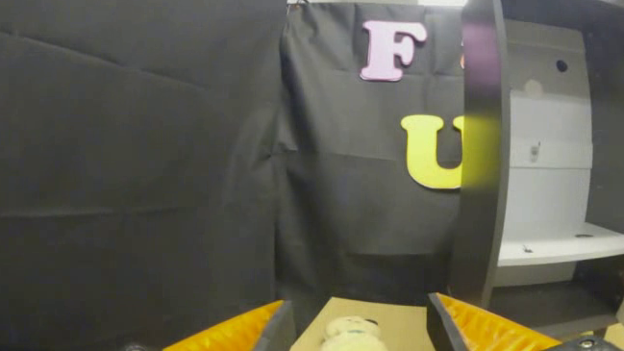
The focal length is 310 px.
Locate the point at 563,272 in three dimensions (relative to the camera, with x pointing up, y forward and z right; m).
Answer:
(-0.331, 0.585, 0.652)

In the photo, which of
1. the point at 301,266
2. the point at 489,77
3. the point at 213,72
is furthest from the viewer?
the point at 301,266

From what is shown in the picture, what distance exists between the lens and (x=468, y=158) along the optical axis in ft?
2.07

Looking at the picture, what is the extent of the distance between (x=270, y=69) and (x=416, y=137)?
674 mm

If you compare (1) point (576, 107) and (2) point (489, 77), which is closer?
(2) point (489, 77)

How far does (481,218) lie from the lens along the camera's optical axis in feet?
1.64

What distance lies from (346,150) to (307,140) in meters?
0.16

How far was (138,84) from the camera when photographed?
0.66 m

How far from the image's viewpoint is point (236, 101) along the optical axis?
1.01 m

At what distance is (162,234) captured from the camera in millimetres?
739

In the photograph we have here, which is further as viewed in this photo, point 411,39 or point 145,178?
point 411,39

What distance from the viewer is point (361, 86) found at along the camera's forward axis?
47.90 inches

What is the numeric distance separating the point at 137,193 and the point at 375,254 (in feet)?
2.72

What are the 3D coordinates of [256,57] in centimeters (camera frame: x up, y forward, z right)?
(51.1, 110.2, -23.1)

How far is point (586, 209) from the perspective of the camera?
58.9 centimetres

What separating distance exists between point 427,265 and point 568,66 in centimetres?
89.8

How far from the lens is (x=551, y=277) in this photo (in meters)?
0.60
